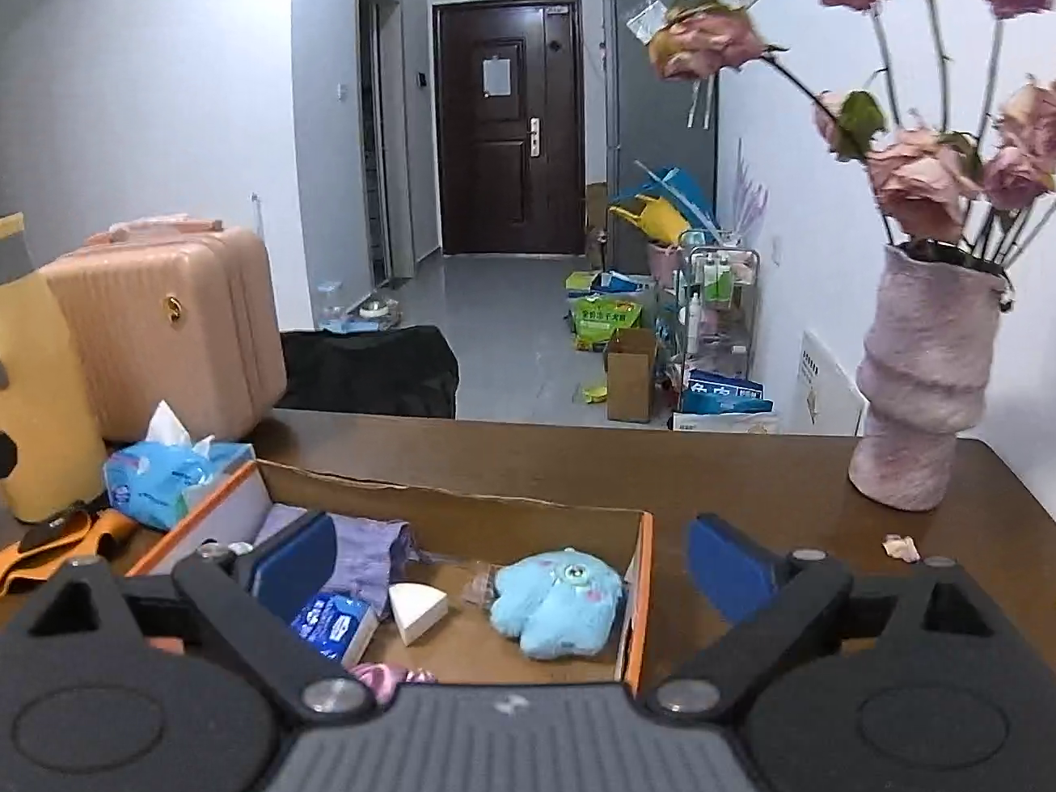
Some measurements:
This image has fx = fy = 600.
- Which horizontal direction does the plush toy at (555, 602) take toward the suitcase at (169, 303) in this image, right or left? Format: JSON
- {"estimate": "left"}
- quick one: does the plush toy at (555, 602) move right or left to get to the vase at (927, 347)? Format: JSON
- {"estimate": "right"}
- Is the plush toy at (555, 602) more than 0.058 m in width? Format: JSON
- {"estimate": true}
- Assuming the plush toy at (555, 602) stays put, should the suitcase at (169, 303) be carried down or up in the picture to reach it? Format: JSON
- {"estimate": "down"}
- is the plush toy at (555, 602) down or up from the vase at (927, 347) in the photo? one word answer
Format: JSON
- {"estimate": "down"}
